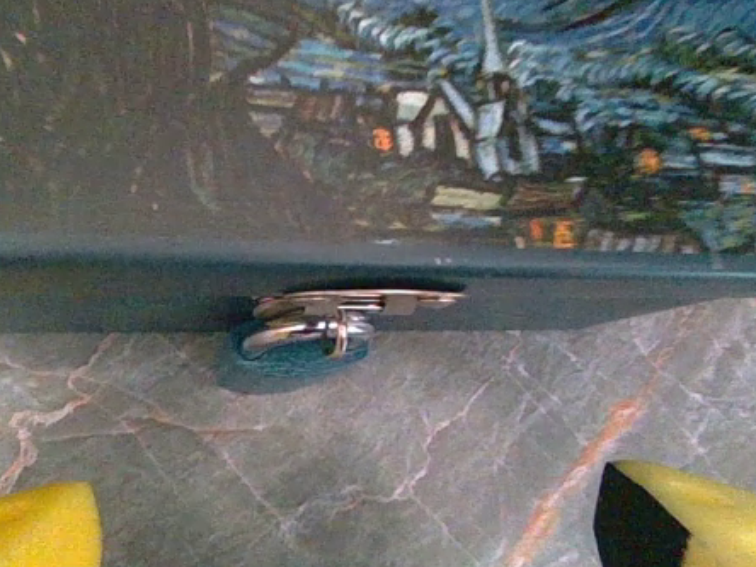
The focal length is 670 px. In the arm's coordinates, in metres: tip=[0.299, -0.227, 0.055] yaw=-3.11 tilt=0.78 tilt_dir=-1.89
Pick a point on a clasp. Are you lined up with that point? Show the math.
Clasp: pixel (355, 300)
Spot straight below the gripper: (278, 480)
Gap right in the image ≈ -0.002 m
Gap up in the image ≈ 0.026 m
Image right, in the arm's axes = (cos(yaw), sin(yaw)) = (cos(-3.11), sin(-3.11)) = (-1.000, -0.032)
Image up, in the arm's axes = (-sin(yaw), cos(yaw)) = (0.032, -1.000)
Move = gap right × image right + gap up × image up = -0.002 × (-1.000, -0.032) + 0.026 × (0.032, -1.000) = (0.003, -0.026) m
Goal = tip + move = (0.299, -0.227) + (0.003, -0.026) = (0.302, -0.253) m
Length of the move = √(0.003² + (-0.026)²) = 0.026 m
Lined up (within 0.02 m)? 0.026 ≥ 0.02, so no
